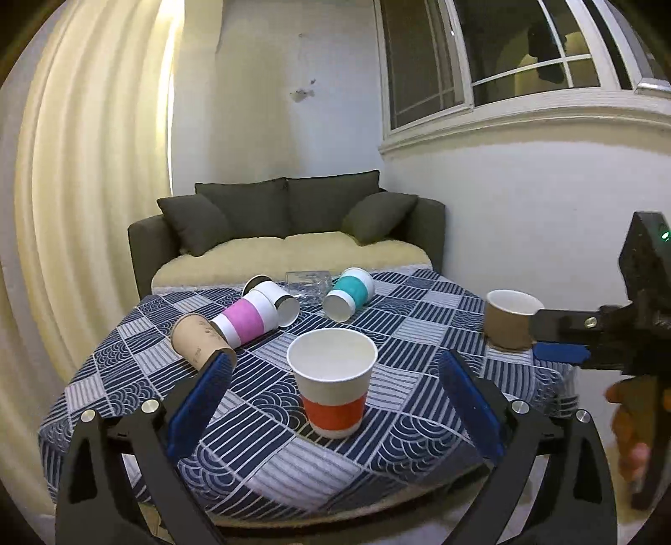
Compute the depth of pixel <496, 355> in camera coordinates. (in metres) Answer: 0.316
Pixel <424, 383> — depth, in metres? Answer: 0.281
At what distance from the camera does pixel <529, 155> appear, in metres? Answer: 0.550
Report the depth value at pixel <449, 364>. (in metres) Answer: 0.100
Is pixel <441, 115> out past 2 metres from the camera? Answer yes or no. Answer: No
How far does pixel <482, 380> lie from the point of view of this shot, in metres? Answer: 0.083
